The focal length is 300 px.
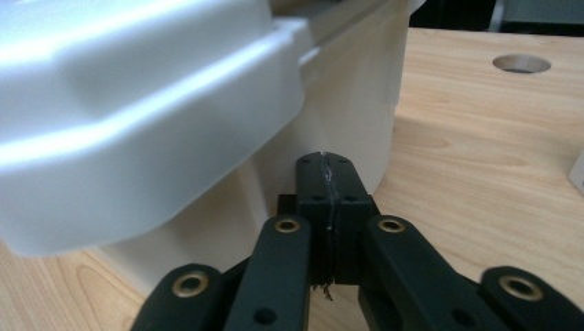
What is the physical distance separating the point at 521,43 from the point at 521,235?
28.9 centimetres

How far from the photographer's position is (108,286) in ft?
0.577

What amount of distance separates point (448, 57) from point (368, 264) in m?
0.346

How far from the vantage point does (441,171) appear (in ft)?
0.682

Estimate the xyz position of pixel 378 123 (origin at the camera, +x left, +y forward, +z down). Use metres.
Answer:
(-0.049, 0.166, -0.024)

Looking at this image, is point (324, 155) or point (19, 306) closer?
point (324, 155)

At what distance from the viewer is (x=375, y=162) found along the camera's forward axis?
0.604ft

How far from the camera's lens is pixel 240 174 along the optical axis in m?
0.082

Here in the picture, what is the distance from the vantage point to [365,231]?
7.3 cm

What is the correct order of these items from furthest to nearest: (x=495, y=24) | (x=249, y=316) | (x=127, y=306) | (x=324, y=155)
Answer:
(x=495, y=24)
(x=127, y=306)
(x=324, y=155)
(x=249, y=316)

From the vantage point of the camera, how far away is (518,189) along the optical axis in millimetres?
188

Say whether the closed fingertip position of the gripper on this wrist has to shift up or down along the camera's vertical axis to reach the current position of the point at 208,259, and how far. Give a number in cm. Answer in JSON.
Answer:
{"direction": "down", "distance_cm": 2.0}

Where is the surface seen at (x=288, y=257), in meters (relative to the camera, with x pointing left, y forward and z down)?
(0.000, 0.063, 0.019)

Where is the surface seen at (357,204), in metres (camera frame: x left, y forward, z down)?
(-0.017, 0.077, 0.010)

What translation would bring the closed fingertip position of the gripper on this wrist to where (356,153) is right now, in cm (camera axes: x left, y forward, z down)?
(-2.6, 4.6, -1.5)

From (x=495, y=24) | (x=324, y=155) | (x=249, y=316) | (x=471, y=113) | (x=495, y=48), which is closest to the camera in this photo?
(x=249, y=316)

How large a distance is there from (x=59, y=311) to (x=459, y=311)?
207 millimetres

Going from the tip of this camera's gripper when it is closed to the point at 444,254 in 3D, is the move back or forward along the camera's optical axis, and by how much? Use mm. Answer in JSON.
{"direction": "forward", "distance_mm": 50}

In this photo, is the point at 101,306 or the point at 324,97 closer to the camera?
the point at 324,97

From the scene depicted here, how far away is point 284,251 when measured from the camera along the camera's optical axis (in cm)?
6.4

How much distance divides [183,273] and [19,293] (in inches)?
7.64

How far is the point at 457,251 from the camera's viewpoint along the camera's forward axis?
0.162 m

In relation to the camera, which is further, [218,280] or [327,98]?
[327,98]

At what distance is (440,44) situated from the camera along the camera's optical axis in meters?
0.372

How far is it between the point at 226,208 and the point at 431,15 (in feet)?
5.534

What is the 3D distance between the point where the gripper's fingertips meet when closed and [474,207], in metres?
0.126

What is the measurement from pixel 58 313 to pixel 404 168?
0.763ft
